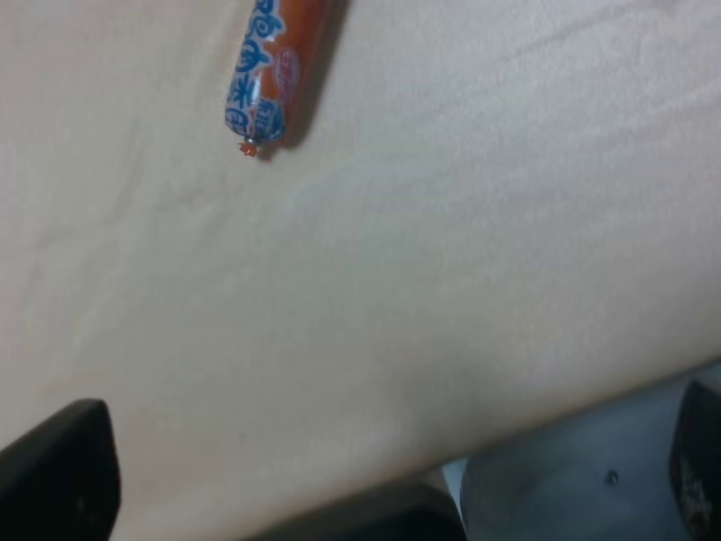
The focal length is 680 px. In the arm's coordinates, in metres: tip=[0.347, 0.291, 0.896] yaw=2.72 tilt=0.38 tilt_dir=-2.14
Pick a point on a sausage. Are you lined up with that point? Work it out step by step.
Sausage: pixel (282, 40)
Where the gripper would land: (350, 330)
Offset right in the picture ≈ -0.026 m
Offset up in the picture ≈ 0.117 m
Picture right, in the arm's axes = (cos(yaw), sin(yaw)) = (cos(2.72), sin(2.72)) = (-0.912, 0.409)
Picture up, in the arm's axes = (-sin(yaw), cos(yaw)) = (-0.409, -0.912)
Move = offset right × picture right + offset up × picture up = -0.026 × (-0.912, 0.409) + 0.117 × (-0.409, -0.912) = (-0.024, -0.117) m
Target = tip + move = (0.347, 0.291) + (-0.024, -0.117) = (0.323, 0.174) m
Distance to move = √((-0.024)² + (-0.117)²) = 0.119 m
Lined up (within 0.02 m)? 0.119 ≥ 0.02, so no
